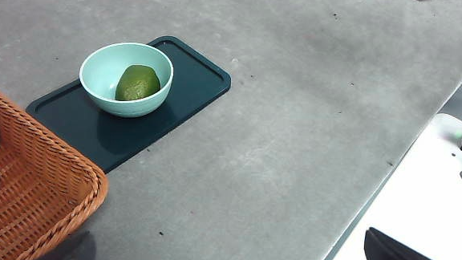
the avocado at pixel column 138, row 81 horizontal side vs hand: left
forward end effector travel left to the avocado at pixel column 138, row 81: 40.5 cm
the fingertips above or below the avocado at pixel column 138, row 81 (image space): below
